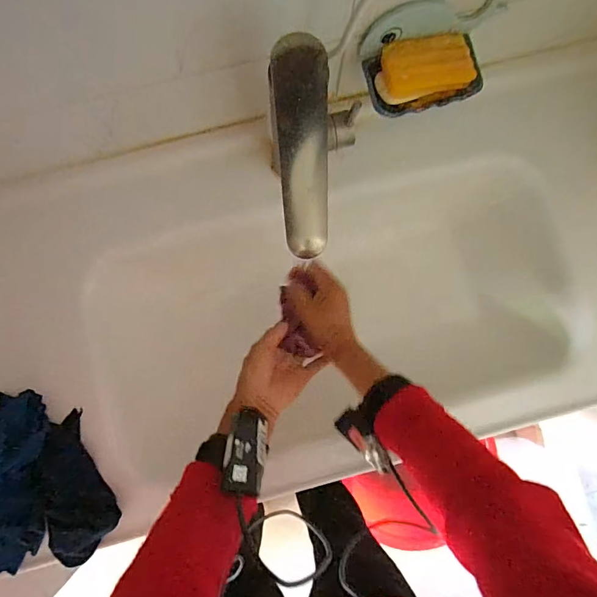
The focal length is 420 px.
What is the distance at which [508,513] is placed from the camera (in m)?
0.294

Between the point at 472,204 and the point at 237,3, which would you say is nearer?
the point at 237,3

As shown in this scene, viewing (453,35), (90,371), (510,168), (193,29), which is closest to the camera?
(193,29)

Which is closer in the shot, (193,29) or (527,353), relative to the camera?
(193,29)

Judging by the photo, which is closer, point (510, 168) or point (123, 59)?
point (123, 59)

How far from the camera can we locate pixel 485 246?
0.622m

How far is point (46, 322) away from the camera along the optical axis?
21.36 inches

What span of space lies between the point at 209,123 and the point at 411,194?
32.2 centimetres

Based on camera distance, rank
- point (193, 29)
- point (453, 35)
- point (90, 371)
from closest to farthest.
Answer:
point (193, 29) < point (453, 35) < point (90, 371)

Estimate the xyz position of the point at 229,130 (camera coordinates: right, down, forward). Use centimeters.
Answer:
(-9.3, -22.7, 56.2)

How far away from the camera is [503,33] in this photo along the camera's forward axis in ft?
2.147

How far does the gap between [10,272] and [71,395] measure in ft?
0.596

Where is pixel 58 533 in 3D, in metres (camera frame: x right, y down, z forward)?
(-0.279, 0.274, 0.483)

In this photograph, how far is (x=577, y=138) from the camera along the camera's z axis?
559 mm

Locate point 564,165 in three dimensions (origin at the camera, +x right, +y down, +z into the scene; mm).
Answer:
(363, -181, 568)

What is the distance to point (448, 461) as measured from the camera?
13.55 inches

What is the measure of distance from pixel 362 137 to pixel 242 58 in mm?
250

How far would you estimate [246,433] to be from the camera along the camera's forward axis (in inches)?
14.11

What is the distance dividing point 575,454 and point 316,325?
3.893 ft

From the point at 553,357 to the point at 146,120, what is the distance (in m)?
0.609

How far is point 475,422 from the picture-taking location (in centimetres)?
55.6

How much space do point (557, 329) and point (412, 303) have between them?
0.199 metres

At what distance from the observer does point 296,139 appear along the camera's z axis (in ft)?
1.088
